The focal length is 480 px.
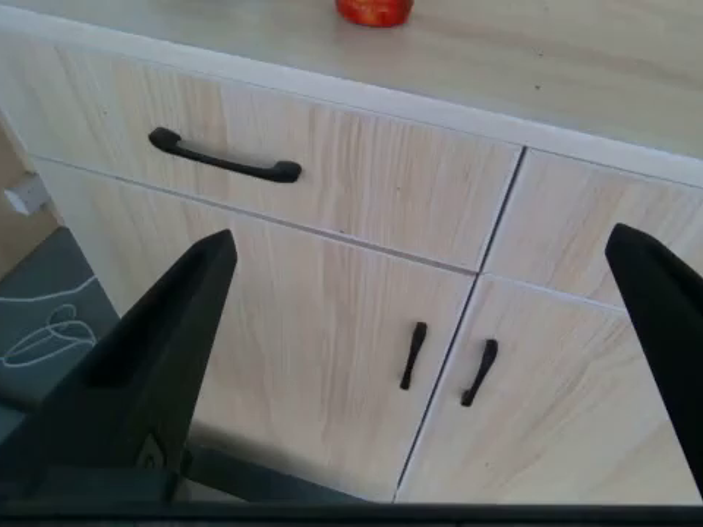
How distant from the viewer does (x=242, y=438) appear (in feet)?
3.494

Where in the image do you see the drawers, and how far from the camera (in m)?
(361, 191), 0.398 m

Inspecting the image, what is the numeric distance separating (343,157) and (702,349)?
31.9cm

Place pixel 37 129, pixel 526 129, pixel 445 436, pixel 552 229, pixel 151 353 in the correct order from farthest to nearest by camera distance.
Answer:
pixel 445 436
pixel 37 129
pixel 552 229
pixel 526 129
pixel 151 353

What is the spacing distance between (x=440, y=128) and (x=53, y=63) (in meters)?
0.301

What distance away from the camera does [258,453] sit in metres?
1.123

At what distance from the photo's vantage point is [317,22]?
1.232 feet

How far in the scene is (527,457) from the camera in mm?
717

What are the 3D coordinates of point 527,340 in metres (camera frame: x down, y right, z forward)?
(0.081, 0.187, 0.497)

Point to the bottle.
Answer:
(372, 10)

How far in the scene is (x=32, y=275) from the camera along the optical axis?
54.86 inches

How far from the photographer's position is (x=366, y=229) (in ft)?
1.412

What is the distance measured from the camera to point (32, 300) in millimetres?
1356

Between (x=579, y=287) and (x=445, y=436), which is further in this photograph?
(x=445, y=436)

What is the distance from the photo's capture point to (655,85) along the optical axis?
1.156 feet

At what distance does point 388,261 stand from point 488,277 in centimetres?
9.4

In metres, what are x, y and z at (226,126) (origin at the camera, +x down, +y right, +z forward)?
(-0.107, -0.096, 0.386)

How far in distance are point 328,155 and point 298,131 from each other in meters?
0.029

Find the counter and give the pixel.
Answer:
[655, 73]

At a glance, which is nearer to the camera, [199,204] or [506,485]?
[199,204]
